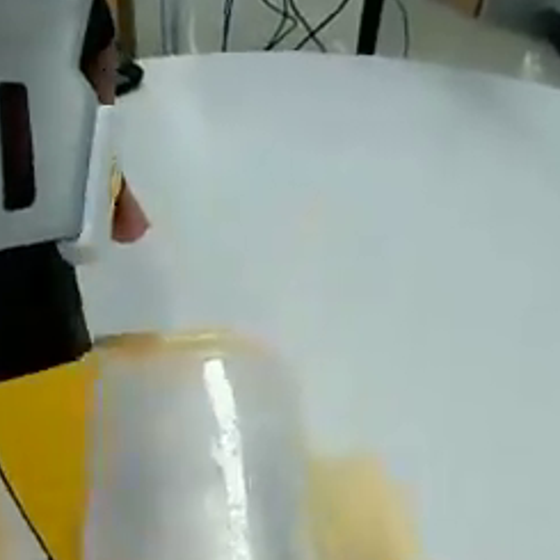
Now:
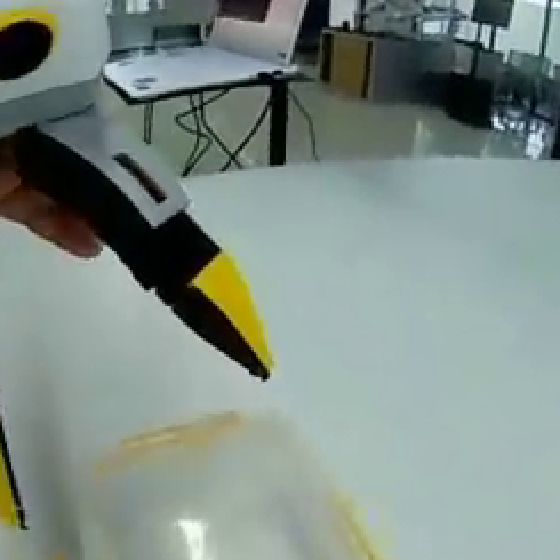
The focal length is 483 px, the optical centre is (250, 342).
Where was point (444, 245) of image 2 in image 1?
[530, 180]
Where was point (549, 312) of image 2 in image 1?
out of view
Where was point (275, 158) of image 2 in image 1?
[363, 48]
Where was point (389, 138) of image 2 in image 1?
[493, 58]
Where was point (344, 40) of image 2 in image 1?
out of view
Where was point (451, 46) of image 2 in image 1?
out of view
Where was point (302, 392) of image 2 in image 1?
[317, 318]
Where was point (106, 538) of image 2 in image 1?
hidden
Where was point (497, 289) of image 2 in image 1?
out of view
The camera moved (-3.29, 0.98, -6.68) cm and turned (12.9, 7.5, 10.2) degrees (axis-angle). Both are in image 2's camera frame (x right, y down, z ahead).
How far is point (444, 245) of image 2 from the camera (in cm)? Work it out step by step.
In image 1: (530, 180)
Lens distortion: too large to triangulate
Depth ≈ 52.9 cm
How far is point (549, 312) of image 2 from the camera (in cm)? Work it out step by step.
In image 1: out of view, so can't triangulate
Depth ≈ 43.6 cm
